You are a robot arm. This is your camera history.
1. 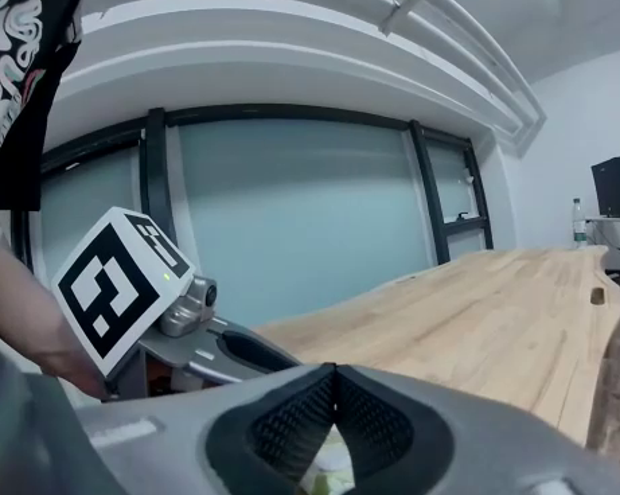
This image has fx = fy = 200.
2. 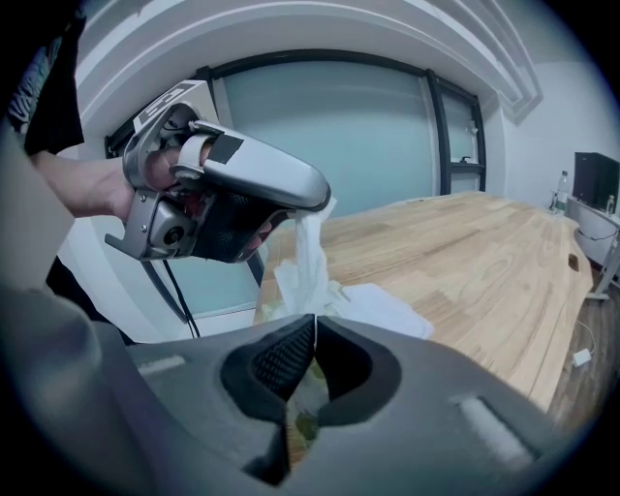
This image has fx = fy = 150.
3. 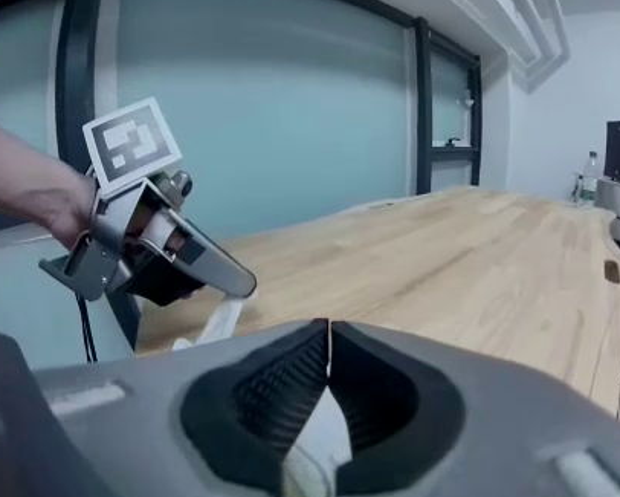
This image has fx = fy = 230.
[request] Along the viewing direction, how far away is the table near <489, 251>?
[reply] Around 407mm.
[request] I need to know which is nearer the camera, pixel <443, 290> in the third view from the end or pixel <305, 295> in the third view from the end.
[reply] Pixel <443, 290> in the third view from the end is closer.
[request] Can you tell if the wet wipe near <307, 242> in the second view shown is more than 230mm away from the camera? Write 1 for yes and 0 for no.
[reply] 0
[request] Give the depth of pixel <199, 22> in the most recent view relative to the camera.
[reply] That's 588mm.
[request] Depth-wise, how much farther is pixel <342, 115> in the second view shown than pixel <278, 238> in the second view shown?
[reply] 231mm, approximately.
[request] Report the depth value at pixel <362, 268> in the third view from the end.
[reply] 1236mm.
